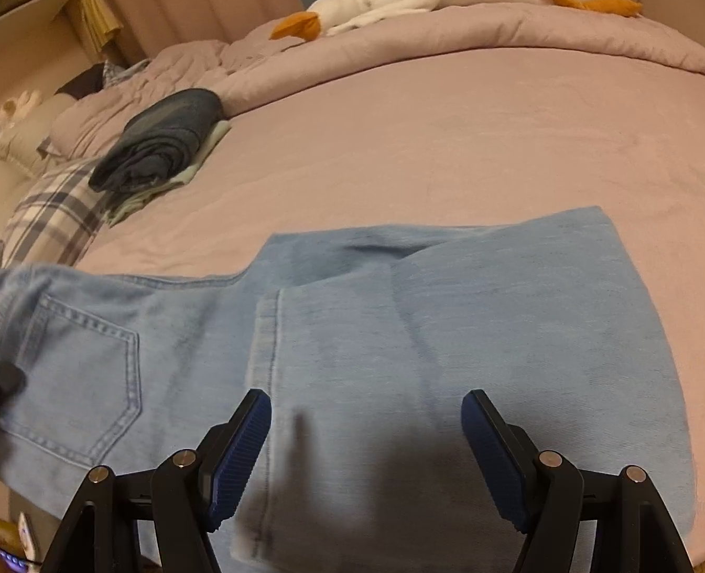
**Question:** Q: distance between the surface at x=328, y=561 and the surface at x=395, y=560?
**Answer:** roughly 2.8 cm

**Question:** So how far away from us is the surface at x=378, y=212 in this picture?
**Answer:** roughly 22.7 cm

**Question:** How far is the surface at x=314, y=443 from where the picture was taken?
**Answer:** roughly 13.4 cm

